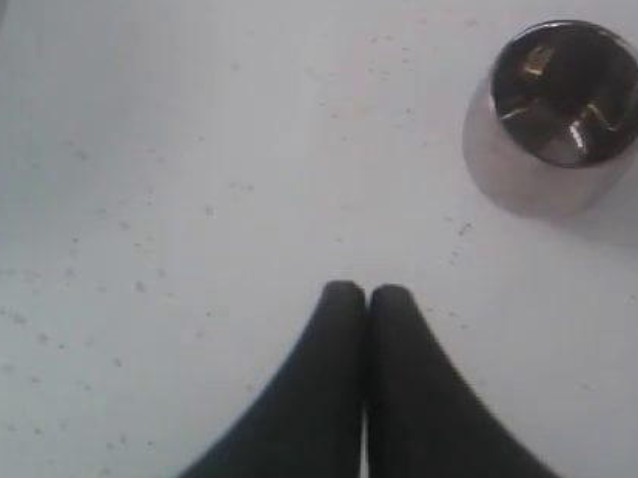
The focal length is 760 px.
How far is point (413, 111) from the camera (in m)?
0.393
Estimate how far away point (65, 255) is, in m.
0.359
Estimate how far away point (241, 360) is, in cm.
34.1
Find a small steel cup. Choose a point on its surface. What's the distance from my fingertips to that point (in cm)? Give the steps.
Where the fingertips would meet: at (371, 364), depth ≈ 12.0 cm
Small steel cup: at (560, 116), depth ≈ 36.0 cm
Forward = object depth - fingertip depth = 36.0 - 12.0 = 24.0 cm
Right of the fingertips ≈ 8.8 cm
Down from the fingertips ≈ -5.4 cm
Straight-line distance = √(forward² + right² + down²) = √(24.0² + 8.8² + (-5.4)²) = 26.1 cm
